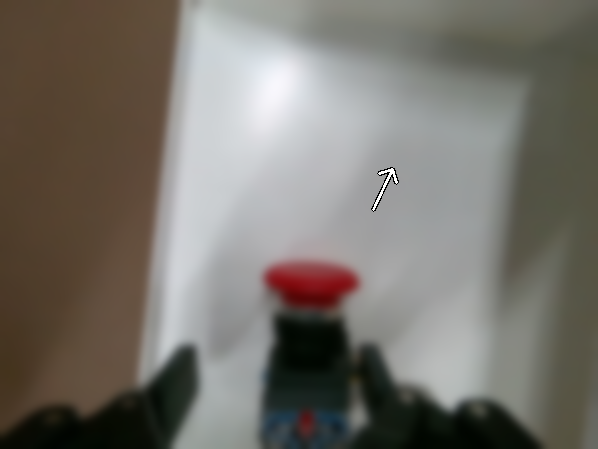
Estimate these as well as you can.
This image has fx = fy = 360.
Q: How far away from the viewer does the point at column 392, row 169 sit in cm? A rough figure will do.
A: Depth: 16 cm.
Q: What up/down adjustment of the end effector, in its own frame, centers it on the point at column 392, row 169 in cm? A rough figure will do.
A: Just 8 cm up.
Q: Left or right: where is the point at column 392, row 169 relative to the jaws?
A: Right for the point at column 392, row 169.
